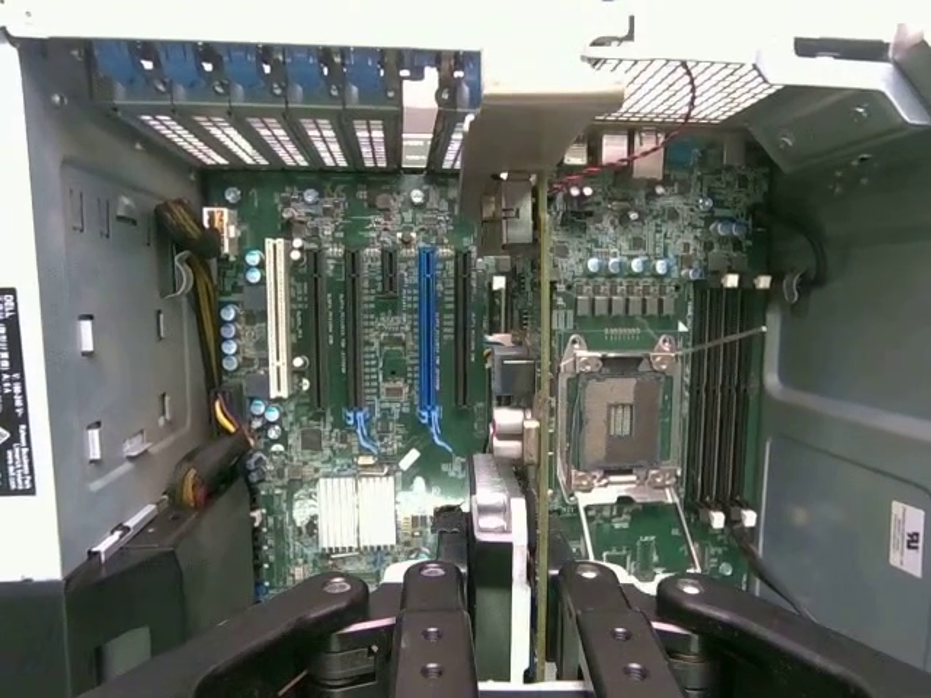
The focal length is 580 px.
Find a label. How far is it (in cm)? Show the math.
Pixel: (906, 530)
Edges: (905, 570), (908, 506)
Span in pixels = √((908 - 905)² + (570 - 506)²) = 64 px
Real span ≈ 2.9 cm
Depth = focal length × real span / span in pixels = 580 × 2.9 / 64 = 26.3 cm
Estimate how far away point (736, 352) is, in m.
0.35
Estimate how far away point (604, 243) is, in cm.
33.5
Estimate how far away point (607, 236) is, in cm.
33.5
